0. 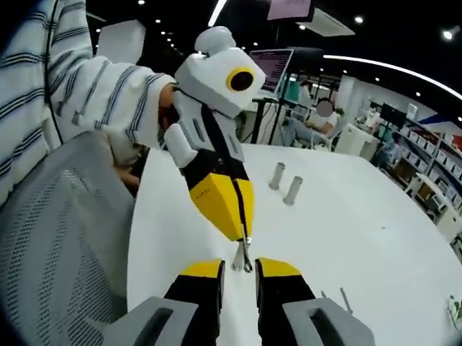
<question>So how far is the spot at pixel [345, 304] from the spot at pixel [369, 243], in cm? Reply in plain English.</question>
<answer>Around 18.5 cm, point to point.</answer>
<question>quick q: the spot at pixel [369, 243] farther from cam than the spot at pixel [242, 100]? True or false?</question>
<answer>true</answer>
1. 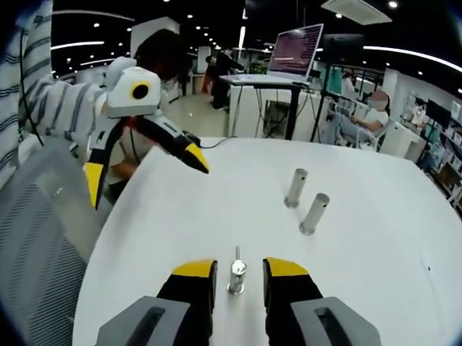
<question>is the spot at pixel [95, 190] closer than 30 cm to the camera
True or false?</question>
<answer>true</answer>
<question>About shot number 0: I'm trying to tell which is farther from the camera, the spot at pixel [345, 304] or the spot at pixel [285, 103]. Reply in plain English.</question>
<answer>Probably the spot at pixel [285, 103].</answer>
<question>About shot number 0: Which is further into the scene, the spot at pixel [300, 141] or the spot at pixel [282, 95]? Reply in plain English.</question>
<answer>Probably the spot at pixel [300, 141].</answer>
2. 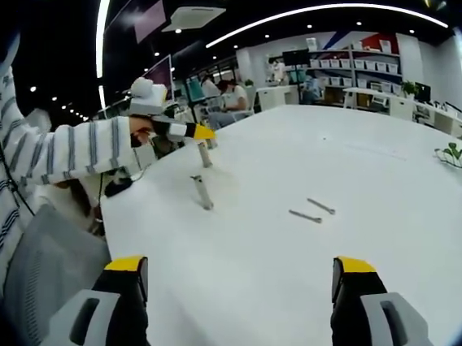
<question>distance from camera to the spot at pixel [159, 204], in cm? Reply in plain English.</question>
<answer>The camera is 34.6 cm from the spot at pixel [159, 204].</answer>
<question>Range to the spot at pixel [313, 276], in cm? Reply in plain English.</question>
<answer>Roughly 14.8 cm.</answer>
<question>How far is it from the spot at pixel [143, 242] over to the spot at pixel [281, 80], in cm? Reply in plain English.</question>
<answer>Estimated: 464.8 cm.</answer>
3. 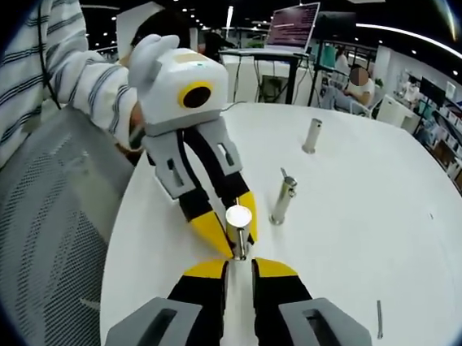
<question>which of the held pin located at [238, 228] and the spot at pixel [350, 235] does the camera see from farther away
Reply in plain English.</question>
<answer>The spot at pixel [350, 235].</answer>
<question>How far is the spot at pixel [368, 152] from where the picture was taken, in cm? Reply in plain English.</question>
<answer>It's roughly 32.3 cm from the lens.</answer>
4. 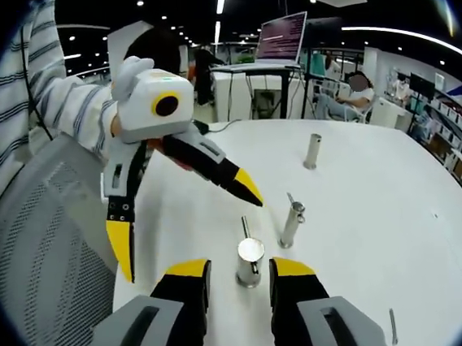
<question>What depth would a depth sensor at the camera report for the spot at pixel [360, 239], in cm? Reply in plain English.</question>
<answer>Maybe 16.8 cm.</answer>
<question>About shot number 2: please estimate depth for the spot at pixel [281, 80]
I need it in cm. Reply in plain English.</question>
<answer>Somewhere near 387.6 cm.</answer>
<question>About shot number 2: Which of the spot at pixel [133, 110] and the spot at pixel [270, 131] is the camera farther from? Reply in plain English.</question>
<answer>The spot at pixel [270, 131] lies farther out.</answer>
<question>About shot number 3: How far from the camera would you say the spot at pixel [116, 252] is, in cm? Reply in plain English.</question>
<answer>The spot at pixel [116, 252] sits about 15.1 cm away.</answer>
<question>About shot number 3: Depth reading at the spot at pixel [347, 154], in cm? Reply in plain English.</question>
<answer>That's 30.6 cm.</answer>
